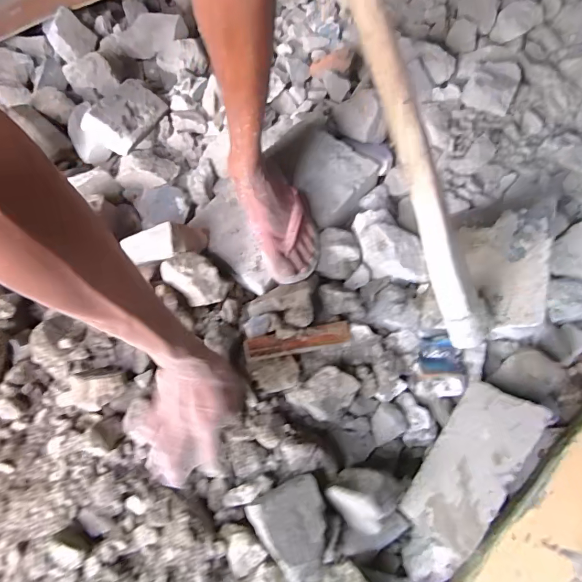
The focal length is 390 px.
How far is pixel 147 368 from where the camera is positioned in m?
0.575

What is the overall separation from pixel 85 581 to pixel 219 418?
0.285 metres

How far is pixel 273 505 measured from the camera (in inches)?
18.94

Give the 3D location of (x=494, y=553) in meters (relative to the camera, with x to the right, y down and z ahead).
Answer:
(0.258, 0.332, 0.493)

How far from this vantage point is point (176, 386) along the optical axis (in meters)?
0.438

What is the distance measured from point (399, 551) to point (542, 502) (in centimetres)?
20.8

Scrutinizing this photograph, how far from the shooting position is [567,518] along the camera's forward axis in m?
0.502

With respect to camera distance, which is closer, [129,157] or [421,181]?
[421,181]

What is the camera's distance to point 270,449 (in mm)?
556

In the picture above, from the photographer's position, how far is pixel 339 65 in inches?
34.16

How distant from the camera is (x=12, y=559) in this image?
20.13 inches

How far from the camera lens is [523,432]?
51.6 cm

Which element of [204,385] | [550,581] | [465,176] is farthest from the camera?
[465,176]

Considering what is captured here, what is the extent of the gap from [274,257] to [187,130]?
0.431 m

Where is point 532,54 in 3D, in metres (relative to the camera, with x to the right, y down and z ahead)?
(0.531, -0.518, 0.855)

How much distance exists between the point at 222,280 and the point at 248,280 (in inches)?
2.16

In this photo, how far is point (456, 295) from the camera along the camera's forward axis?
512 millimetres

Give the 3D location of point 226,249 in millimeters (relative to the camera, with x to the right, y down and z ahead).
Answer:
(-115, -75, 700)

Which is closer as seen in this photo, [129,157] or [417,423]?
[417,423]

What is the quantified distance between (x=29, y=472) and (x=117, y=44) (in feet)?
3.261

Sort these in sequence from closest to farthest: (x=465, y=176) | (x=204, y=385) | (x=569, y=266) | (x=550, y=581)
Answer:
(x=204, y=385) → (x=550, y=581) → (x=569, y=266) → (x=465, y=176)

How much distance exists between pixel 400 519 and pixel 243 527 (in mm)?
237

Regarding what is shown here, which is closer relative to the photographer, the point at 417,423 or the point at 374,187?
the point at 417,423
